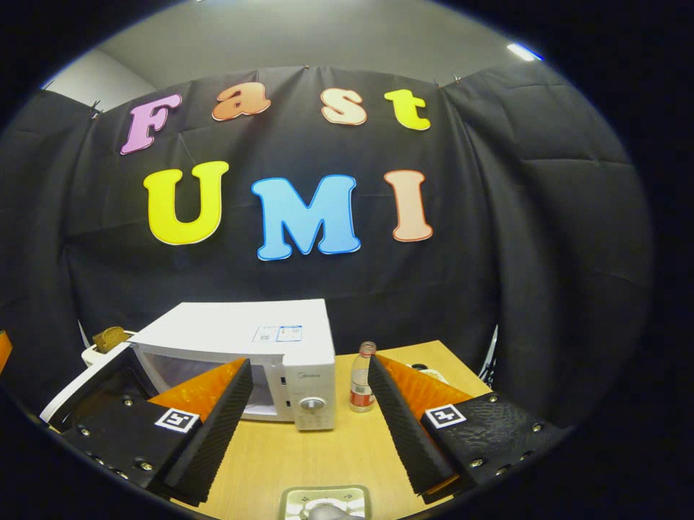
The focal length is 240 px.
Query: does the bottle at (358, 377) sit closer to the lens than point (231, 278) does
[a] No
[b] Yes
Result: [b]
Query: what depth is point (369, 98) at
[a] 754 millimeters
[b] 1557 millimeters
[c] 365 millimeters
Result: [a]
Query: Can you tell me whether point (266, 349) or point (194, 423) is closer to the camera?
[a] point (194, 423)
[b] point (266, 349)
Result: [a]
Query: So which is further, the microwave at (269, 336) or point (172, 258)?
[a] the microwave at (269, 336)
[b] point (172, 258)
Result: [b]
